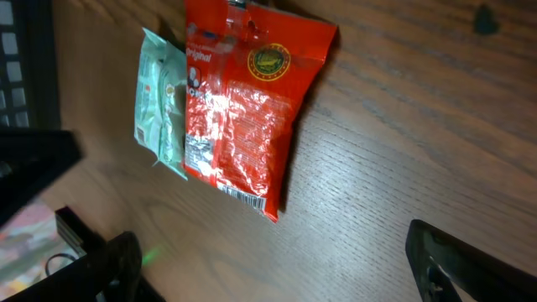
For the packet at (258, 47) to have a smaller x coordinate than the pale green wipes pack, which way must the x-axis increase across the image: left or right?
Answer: left
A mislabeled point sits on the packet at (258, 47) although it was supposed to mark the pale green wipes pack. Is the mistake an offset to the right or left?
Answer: right
